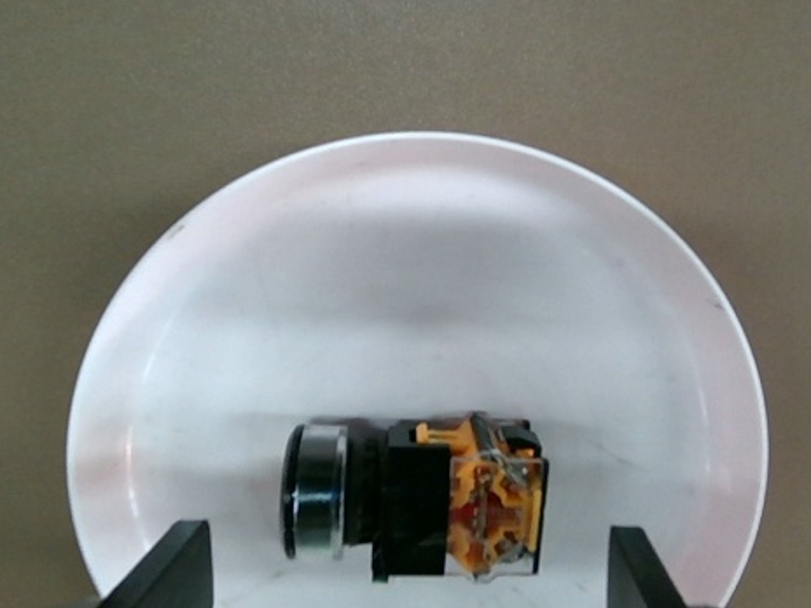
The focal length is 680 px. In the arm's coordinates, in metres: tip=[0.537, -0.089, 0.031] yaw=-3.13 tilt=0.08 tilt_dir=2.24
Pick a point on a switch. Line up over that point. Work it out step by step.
Switch: at (416, 498)
Going straight down, the gripper lands at: (416, 529)
Error right in the picture ≈ 0.001 m
Error up in the picture ≈ 0.008 m
Picture right, in the arm's axes = (cos(yaw), sin(yaw)) = (cos(-3.13), sin(-3.13)) = (-1.000, -0.012)
Picture up, in the arm's axes = (-sin(yaw), cos(yaw)) = (0.012, -1.000)
Move = error right · picture right + error up · picture up = 0.001 · (-1.000, -0.012) + 0.008 · (0.012, -1.000) = (-0.001, -0.008) m
Target = tip + move = (0.537, -0.089) + (-0.001, -0.008) = (0.536, -0.097) m
Distance to move = √((-0.001)² + (-0.008)²) = 0.008 m
Lined up already (within 0.02 m)? 0.008 < 0.02, so yes
